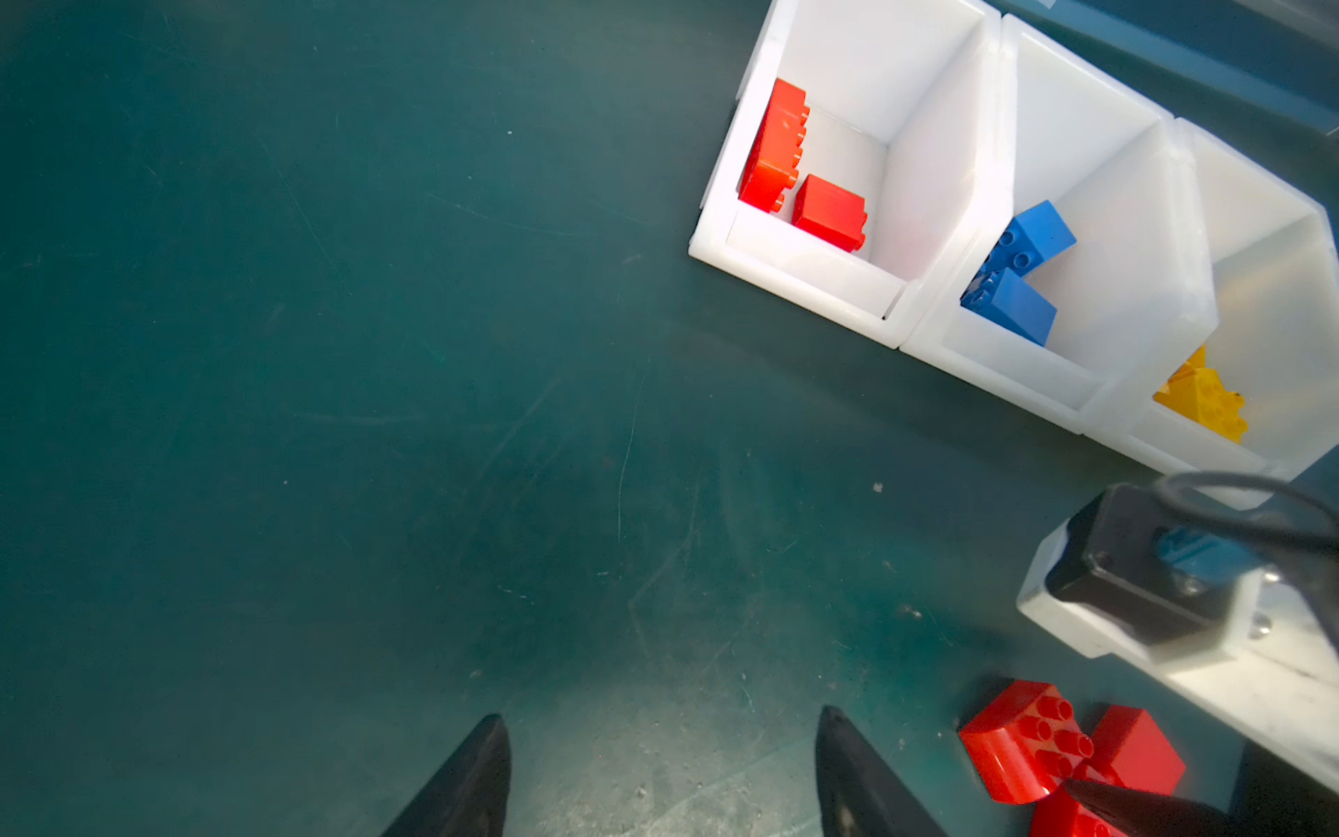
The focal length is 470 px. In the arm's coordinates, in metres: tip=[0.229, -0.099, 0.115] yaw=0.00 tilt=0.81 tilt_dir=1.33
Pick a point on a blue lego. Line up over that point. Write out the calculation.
Blue lego: pixel (1001, 298)
Where the gripper would land: (601, 647)
Gap right in the picture ≈ 0.211 m
Gap up in the picture ≈ 0.165 m
Picture right, in the arm's axes = (cos(yaw), sin(yaw)) = (cos(0.00), sin(0.00)) = (1.000, 0.000)
Picture up, in the arm's axes = (-sin(yaw), cos(yaw)) = (0.000, 1.000)
Move = gap right × picture right + gap up × picture up = 0.211 × (1.000, 0.000) + 0.165 × (0.000, 1.000) = (0.211, 0.165) m
Goal = tip + move = (0.229, -0.099) + (0.211, 0.165) = (0.440, 0.066) m
Length of the move = √(0.211² + 0.165²) = 0.268 m
Lined up before moving (within 0.02 m)? 0.268 ≥ 0.02, so no
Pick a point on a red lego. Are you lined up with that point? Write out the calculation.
Red lego: pixel (830, 210)
Where the gripper would land: (601, 647)
Gap right in the picture ≈ 0.119 m
Gap up in the picture ≈ 0.212 m
Picture right, in the arm's axes = (cos(yaw), sin(yaw)) = (cos(0.00), sin(0.00)) = (1.000, 0.000)
Picture up, in the arm's axes = (-sin(yaw), cos(yaw)) = (0.000, 1.000)
Move = gap right × picture right + gap up × picture up = 0.119 × (1.000, 0.000) + 0.212 × (0.000, 1.000) = (0.119, 0.212) m
Goal = tip + move = (0.229, -0.099) + (0.119, 0.212) = (0.348, 0.113) m
Length of the move = √(0.119² + 0.212²) = 0.243 m
Lined up (within 0.02 m)? 0.243 ≥ 0.02, so no
